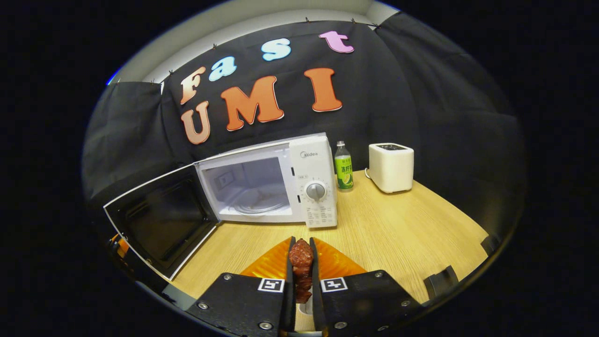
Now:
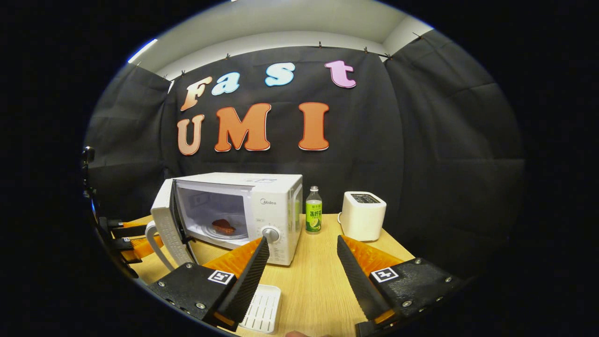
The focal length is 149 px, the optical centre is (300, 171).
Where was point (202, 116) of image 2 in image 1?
[206, 102]
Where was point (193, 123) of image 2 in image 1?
[197, 112]
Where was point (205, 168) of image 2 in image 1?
[222, 149]
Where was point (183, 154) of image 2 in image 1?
[194, 144]
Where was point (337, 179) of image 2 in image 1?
[356, 136]
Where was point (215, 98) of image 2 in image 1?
[214, 83]
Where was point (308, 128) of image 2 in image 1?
[318, 91]
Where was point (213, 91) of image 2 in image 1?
[211, 78]
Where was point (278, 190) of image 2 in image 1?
[317, 140]
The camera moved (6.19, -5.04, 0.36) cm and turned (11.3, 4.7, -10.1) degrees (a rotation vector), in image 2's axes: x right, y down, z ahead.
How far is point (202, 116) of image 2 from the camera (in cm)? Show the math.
Match in image 1: (206, 102)
Lens distortion: too large to triangulate
Depth ≈ 77.0 cm
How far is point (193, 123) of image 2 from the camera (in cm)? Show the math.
Match in image 1: (197, 112)
Lens distortion: too large to triangulate
Depth ≈ 78.5 cm
